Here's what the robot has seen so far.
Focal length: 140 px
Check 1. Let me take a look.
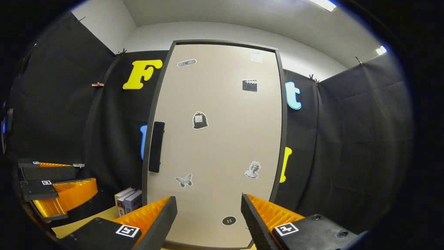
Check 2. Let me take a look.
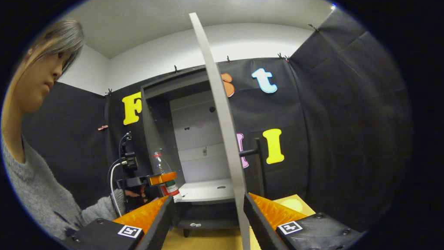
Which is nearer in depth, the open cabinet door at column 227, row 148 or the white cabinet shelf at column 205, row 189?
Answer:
Looks like the open cabinet door.
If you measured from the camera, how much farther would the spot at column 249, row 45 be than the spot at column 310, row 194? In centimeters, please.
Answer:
by 34.1 cm
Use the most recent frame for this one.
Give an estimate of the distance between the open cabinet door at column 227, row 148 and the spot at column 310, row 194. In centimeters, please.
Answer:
My estimate is 129.4 cm.
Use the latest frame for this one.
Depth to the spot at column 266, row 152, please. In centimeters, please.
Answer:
Somewhere near 102.9 cm.
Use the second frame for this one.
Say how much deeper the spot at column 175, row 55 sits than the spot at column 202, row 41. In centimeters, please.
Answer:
Approximately 114.2 cm.
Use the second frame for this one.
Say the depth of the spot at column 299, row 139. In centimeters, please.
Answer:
I'd say 104.5 cm.
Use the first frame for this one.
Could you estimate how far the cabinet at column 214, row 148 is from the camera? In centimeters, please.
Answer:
Depth: 31.7 cm.
